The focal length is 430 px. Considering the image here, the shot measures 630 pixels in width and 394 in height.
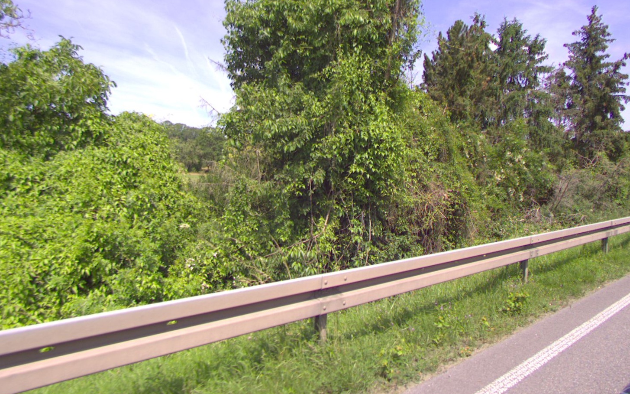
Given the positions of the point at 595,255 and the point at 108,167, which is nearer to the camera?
the point at 108,167

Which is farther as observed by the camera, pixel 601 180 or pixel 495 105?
pixel 601 180

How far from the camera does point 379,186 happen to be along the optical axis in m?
8.92

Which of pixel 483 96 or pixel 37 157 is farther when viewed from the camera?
pixel 483 96

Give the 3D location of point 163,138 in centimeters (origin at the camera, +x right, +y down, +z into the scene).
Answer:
(-294, -109, 813)

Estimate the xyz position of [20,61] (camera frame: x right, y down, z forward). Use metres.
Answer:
(-5.36, -2.37, 7.42)

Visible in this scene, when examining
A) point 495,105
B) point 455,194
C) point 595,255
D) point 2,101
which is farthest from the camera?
point 495,105

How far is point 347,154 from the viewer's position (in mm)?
8627

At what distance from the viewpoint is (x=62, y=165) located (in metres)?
6.89

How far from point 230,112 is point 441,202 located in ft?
19.5

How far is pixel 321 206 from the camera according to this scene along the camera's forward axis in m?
8.18

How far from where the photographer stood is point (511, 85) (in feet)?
82.7

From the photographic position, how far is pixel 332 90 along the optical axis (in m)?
7.32

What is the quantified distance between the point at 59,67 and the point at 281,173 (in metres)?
4.89

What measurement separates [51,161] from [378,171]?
598 cm

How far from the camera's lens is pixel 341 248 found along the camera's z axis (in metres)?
9.24

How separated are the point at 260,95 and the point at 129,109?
2.87 m

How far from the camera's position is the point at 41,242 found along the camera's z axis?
6093mm

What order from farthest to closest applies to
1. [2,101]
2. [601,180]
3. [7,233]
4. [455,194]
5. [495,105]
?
[601,180], [495,105], [455,194], [2,101], [7,233]

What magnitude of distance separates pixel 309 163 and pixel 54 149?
463 centimetres

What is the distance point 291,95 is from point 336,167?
1.71 meters

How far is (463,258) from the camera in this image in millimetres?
11751

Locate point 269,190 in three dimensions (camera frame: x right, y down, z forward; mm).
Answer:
(-803, -120, 7598)
